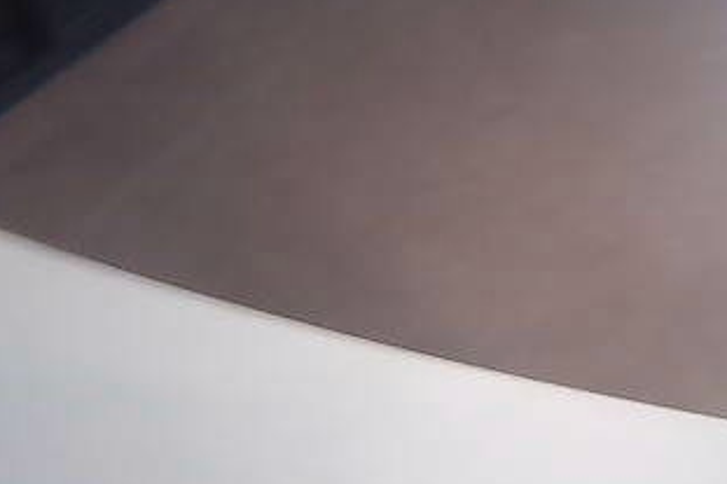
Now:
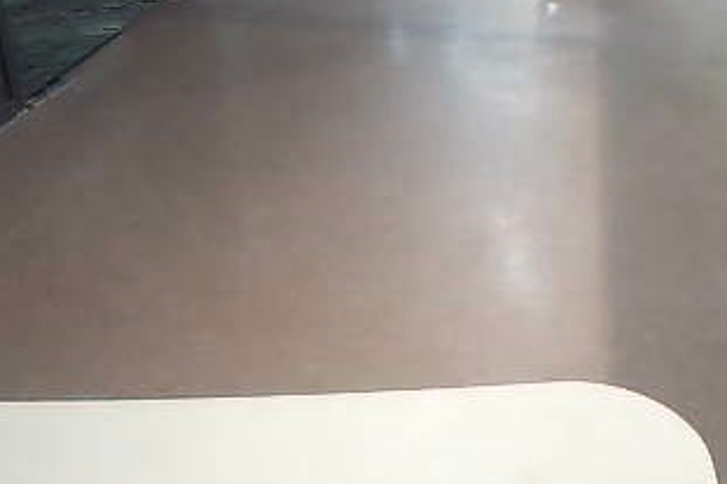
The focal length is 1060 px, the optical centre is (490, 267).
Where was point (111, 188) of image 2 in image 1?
out of view
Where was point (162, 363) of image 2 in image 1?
[472, 150]
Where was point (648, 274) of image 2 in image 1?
out of view
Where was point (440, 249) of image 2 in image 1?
out of view
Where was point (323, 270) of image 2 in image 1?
[637, 76]
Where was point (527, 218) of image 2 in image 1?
out of view
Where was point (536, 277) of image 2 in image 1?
out of view
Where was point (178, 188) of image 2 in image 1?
out of view
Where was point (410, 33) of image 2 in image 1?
out of view
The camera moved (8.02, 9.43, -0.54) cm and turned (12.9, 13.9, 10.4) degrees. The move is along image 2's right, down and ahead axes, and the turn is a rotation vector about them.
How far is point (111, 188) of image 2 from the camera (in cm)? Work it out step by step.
Match in image 1: out of view, so can't triangulate
Depth by eye ≈ 247.0 cm
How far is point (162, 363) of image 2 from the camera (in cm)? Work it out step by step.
Match in image 1: (472, 150)
Lens distortion: small
With the camera's turn undone = (472, 150) rotated by (-12.9, -13.9, -10.4) degrees = (209, 419)
Shift in y = 419 - 363 = 56 px
Pixels from centre = 419 - 267 = 152 px
Depth = (focal length * move down - pixels from centre * move ahead) / shift = (1060 * 9.43 - 152 * (-0.54)) / 56 = (9995.8 - (-82.08)) / 56 = 10077.88 / 56 = 180.0 cm
